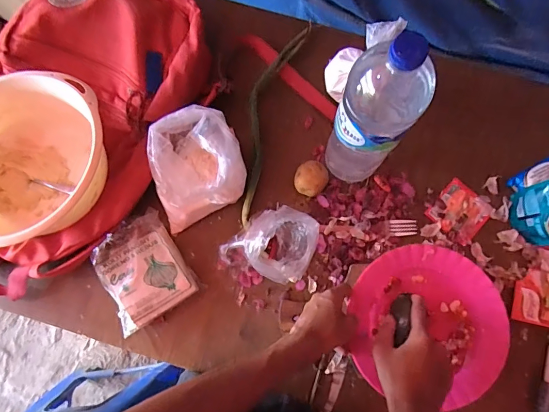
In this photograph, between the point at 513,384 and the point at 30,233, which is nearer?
the point at 30,233

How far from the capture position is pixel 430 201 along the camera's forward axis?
2.073ft

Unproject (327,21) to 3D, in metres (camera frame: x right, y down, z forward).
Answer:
(0.130, -0.446, 0.961)

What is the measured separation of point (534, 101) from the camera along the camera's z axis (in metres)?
0.64

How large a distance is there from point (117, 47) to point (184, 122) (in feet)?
0.67

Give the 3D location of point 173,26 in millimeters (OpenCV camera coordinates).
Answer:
(-164, -292, 646)

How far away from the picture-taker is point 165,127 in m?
0.54

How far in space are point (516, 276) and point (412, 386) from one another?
28.1cm

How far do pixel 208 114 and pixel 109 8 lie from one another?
26.4 cm

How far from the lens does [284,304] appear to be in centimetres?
60.7

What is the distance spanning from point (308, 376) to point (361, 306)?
131 mm

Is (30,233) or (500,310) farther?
(500,310)

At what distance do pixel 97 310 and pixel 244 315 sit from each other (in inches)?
8.99

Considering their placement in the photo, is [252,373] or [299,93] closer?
[252,373]

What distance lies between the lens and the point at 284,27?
67.5 cm

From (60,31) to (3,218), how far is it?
304 mm

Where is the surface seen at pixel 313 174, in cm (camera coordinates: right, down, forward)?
(6.1, -4.8, 60.8)

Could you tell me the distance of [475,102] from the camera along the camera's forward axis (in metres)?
0.65

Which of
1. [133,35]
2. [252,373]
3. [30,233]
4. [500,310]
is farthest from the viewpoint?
[133,35]

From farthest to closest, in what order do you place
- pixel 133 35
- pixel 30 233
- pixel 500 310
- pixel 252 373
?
pixel 133 35 > pixel 500 310 > pixel 30 233 > pixel 252 373

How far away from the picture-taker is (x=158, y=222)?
24.50 inches

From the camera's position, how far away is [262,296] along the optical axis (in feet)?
2.00

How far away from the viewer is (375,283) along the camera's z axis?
573 mm
